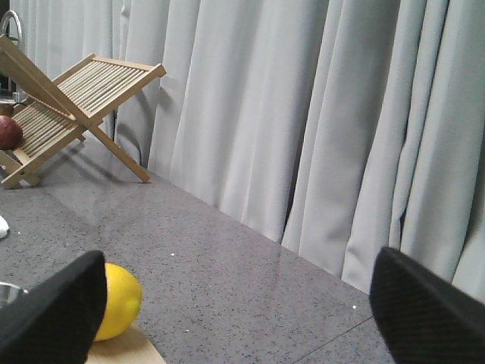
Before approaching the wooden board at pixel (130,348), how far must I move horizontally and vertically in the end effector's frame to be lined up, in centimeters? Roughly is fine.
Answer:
left 10cm; down 19cm
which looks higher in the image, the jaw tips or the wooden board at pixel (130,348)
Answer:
the jaw tips
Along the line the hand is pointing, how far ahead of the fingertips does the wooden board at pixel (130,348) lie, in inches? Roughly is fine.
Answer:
6in
